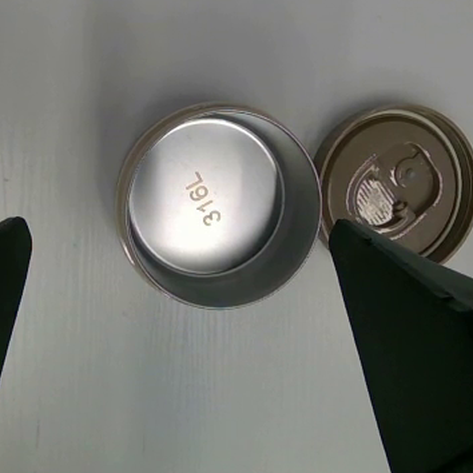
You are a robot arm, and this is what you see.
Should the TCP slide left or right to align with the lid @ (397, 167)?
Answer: right
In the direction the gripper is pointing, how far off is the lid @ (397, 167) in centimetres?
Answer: 14.1 centimetres
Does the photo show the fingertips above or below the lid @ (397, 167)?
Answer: below
